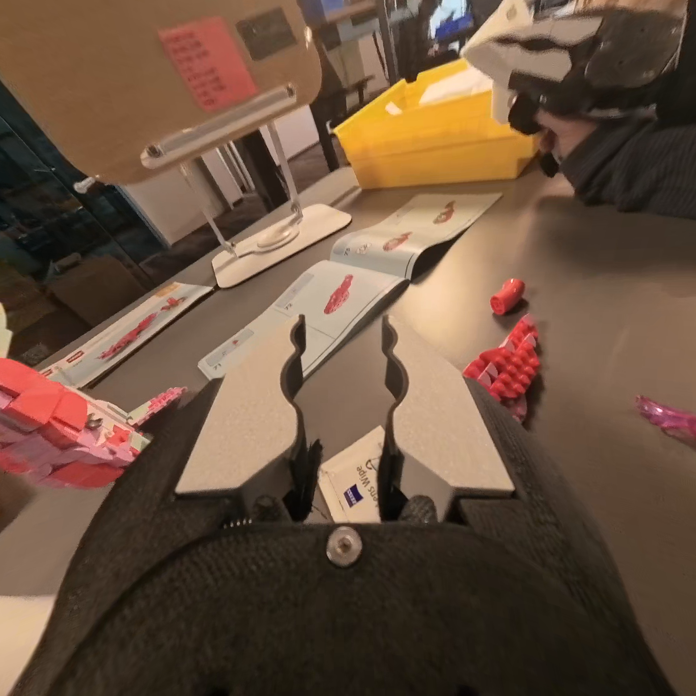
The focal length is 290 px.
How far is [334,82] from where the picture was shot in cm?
228.8

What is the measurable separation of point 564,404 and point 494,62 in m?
0.297

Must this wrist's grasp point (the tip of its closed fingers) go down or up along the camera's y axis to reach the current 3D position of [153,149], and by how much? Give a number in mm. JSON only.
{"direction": "up", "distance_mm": 208}

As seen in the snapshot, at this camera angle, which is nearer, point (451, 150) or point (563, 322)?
point (563, 322)

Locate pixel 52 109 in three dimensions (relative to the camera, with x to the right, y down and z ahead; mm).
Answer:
(-300, -242, 296)

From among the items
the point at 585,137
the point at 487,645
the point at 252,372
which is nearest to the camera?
the point at 487,645

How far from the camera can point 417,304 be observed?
0.262 m

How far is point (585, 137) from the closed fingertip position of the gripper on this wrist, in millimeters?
295

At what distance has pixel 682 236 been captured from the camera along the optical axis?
0.220 meters

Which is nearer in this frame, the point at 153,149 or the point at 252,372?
the point at 252,372

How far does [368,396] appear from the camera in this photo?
20.7 cm

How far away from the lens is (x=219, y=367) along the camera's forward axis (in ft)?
0.937

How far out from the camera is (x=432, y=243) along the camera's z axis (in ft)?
0.969

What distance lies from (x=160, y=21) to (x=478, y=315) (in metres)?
0.465

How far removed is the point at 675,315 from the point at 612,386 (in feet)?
0.232

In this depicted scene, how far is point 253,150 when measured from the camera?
2.551 m

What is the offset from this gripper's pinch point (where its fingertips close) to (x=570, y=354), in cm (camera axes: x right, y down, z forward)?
(13.8, 1.9, 2.9)

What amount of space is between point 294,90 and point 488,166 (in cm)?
27.3

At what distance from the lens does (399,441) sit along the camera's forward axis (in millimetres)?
73

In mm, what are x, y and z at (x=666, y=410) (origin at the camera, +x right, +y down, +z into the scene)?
(153, 30, 140)

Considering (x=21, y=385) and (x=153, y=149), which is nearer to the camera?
(x=21, y=385)

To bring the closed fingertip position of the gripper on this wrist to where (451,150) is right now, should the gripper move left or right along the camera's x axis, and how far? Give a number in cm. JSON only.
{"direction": "right", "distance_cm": 13.8}

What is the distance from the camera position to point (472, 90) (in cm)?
38.0

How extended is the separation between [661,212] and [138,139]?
1.714ft

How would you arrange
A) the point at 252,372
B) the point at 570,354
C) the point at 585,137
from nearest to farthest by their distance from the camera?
1. the point at 252,372
2. the point at 570,354
3. the point at 585,137

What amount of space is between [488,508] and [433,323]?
0.627 ft

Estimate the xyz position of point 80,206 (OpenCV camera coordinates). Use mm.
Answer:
(-3112, -1644, 3400)
